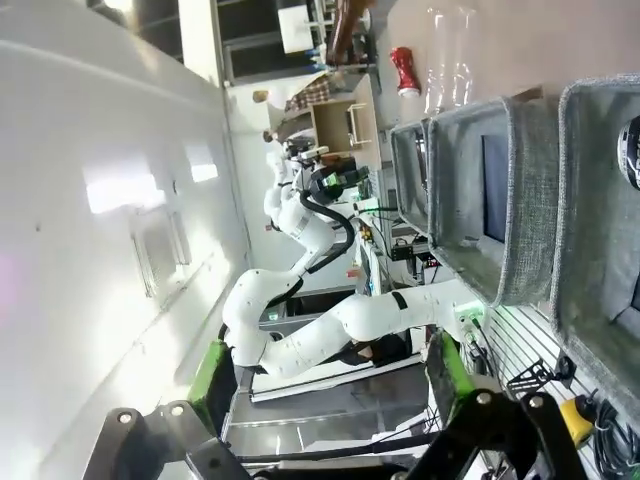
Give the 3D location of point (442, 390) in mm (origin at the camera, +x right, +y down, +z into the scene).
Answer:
(44, 52, 118)

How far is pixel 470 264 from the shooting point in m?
0.49

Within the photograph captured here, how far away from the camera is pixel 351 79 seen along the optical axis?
431.4cm

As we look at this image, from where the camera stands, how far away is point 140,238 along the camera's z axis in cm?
260.9

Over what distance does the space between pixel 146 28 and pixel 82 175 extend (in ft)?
9.55

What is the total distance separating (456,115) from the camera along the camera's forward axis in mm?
455

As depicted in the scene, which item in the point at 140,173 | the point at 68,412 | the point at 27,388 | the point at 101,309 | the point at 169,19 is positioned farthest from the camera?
the point at 169,19

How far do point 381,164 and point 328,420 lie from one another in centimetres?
265.4

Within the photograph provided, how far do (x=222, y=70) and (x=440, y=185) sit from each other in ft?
16.39

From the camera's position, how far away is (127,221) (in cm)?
246.2

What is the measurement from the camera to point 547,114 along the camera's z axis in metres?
0.29

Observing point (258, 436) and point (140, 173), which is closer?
point (140, 173)

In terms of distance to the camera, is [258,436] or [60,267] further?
[258,436]

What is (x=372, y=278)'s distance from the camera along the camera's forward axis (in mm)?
2612

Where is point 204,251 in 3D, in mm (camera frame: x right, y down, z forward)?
(-1248, 63, 3799)

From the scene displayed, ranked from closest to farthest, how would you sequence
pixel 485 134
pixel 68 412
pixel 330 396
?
pixel 485 134 → pixel 68 412 → pixel 330 396

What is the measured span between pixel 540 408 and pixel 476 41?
1.844 ft

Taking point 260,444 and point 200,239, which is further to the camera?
point 200,239

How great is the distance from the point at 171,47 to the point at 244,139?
5.654ft

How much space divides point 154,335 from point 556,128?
2.85 m

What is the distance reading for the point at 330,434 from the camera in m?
3.29

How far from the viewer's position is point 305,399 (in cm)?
373.3

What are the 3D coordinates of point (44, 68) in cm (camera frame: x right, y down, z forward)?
(-169.1, -109.0, 156.0)
